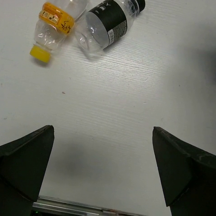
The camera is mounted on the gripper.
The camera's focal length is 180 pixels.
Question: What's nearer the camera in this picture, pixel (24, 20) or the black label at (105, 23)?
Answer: black label at (105, 23)

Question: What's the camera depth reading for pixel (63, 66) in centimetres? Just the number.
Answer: 33.2

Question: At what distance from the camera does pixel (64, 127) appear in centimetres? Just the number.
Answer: 33.8

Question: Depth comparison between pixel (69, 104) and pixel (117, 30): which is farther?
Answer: pixel (69, 104)

